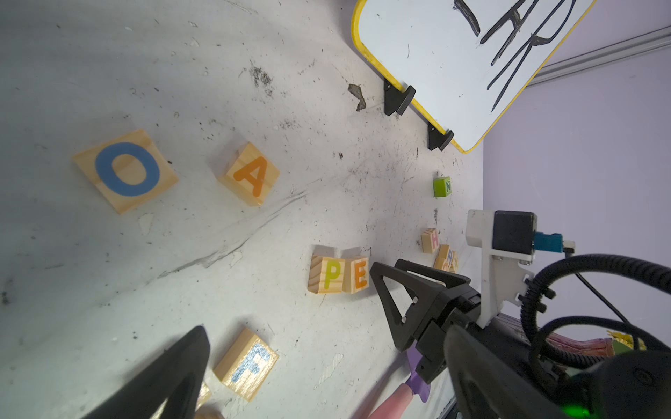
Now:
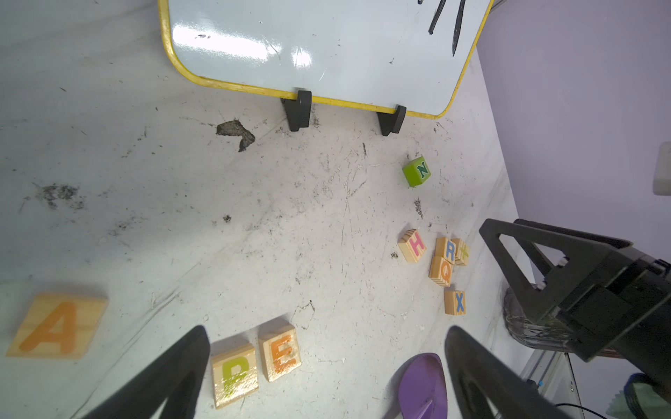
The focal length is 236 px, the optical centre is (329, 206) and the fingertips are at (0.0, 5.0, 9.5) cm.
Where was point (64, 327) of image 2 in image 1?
[258, 176]
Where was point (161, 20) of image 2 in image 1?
out of view
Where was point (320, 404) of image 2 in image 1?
[362, 331]
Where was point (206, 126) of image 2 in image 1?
[343, 80]
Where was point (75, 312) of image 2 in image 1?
[265, 169]
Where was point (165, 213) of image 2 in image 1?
[311, 130]
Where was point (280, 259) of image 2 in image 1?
[361, 205]
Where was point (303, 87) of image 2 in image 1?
[412, 85]
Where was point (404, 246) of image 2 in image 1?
[427, 238]
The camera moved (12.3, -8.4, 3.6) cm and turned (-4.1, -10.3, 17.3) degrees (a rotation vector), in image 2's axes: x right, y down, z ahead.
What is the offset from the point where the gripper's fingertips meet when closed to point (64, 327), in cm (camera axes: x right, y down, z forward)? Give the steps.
Match in image 1: (258, 176)
Lens distortion: small
Corrected for the turn = (258, 176) rotated by (4.1, 10.3, -17.3) degrees = (293, 176)
Shift in x = 293 - 64 = 229 px
Pixels from centre = 293 - 329 = -36 px
Depth = (focal length × move right - pixels from centre × move ahead) / shift = (236 × 12.3 - (-36) × 3.6) / 229 = (2902.8 - (-129.6)) / 229 = 3032.4 / 229 = 13.2 cm
Right of the camera ≈ -14.9 cm
Down from the camera ≈ 6.4 cm
From the fingertips = (right, down, depth) - fingertips = (-14.9, 6.4, 13.2) - (0.0, 5.0, 9.5) = (-14.9, 1.4, 3.7) cm
Between the fingers? no
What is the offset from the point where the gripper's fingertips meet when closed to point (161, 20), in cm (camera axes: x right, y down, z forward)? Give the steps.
Match in image 1: out of view, so can't triangulate
Depth ≈ 15.8 cm
Right of the camera ≈ -11.3 cm
Down from the camera ≈ -11.7 cm
From the fingertips = (right, down, depth) - fingertips = (-11.3, -11.7, 15.8) - (0.0, 5.0, 9.5) = (-11.3, -16.7, 6.3) cm
Between the fingers? no
